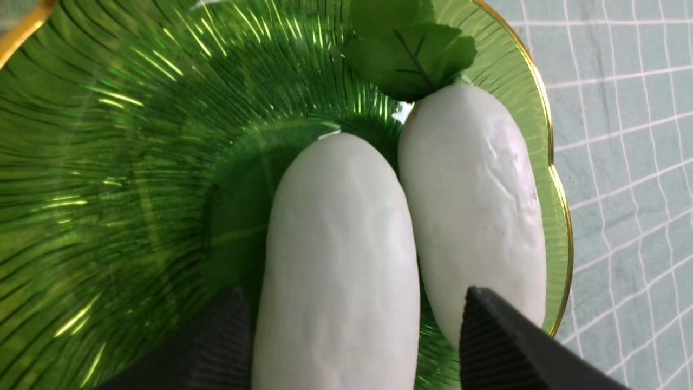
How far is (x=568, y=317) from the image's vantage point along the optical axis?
315 millimetres

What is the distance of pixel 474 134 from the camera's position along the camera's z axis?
19.2cm

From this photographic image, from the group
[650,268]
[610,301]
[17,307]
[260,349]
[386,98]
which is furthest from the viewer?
[650,268]

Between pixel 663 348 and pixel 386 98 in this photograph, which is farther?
pixel 663 348

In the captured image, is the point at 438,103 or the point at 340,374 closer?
the point at 340,374

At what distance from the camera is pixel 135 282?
0.164 metres

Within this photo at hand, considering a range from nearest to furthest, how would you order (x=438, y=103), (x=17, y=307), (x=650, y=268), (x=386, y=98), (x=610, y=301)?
1. (x=17, y=307)
2. (x=438, y=103)
3. (x=386, y=98)
4. (x=610, y=301)
5. (x=650, y=268)

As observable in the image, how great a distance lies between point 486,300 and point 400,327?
0.204 feet

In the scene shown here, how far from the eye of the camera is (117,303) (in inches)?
6.23

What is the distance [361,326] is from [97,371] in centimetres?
8.2

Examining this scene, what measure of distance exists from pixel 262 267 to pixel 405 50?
4.08 inches

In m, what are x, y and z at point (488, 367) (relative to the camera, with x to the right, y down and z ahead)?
(0.028, 0.034, 0.099)

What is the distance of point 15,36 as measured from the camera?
117 millimetres

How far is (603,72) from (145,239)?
1.088 ft

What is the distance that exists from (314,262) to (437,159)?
0.221 ft

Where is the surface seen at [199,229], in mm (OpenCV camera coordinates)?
(-55, 10, 180)

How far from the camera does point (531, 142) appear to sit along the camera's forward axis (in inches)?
9.78

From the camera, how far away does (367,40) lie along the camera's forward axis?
19.9cm

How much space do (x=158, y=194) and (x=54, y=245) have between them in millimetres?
38

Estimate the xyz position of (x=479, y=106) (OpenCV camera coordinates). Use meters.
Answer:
(0.053, -0.038, 0.197)

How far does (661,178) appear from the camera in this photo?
0.400m

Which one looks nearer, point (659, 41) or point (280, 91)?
point (280, 91)

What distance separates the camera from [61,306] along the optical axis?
144 mm
